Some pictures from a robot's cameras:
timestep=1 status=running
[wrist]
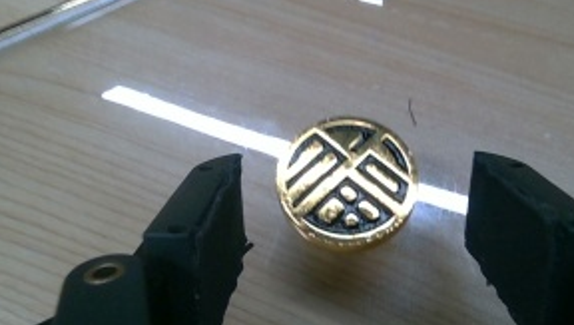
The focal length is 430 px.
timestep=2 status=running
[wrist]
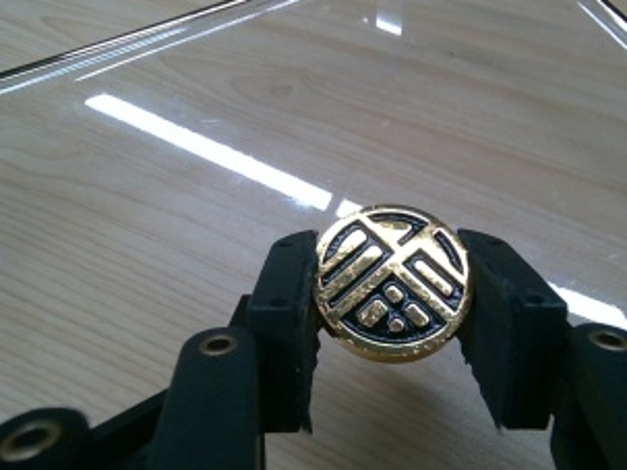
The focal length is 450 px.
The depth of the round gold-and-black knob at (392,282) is 8.7 centimetres.
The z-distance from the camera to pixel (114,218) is 16.8 centimetres.
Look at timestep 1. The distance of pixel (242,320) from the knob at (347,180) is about 4.7 centimetres.
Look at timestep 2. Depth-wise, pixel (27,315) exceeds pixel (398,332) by 6.9 centimetres.
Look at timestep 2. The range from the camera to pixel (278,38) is 21.5 centimetres.
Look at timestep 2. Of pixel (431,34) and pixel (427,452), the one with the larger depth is pixel (431,34).
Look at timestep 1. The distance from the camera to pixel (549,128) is 13.1 centimetres.
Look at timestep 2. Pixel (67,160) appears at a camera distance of 18.5 centimetres.
